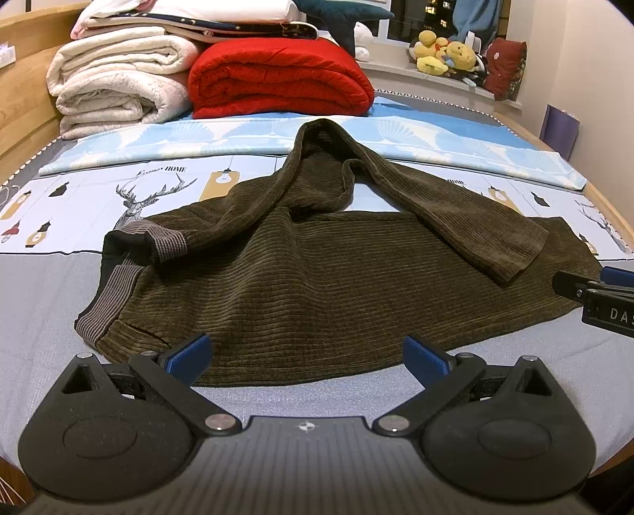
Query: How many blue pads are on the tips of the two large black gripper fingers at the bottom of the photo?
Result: Two
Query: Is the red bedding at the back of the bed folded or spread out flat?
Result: The red bedding is folded.
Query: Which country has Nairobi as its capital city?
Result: Nairobi is the capital of Kenya.
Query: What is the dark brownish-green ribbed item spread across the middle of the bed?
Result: It is a long-sleeved garment that looks like a jacket or sweater.
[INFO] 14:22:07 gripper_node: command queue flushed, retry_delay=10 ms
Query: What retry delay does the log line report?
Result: 10 ms
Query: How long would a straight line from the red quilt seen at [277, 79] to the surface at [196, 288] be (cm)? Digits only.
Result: 67.7
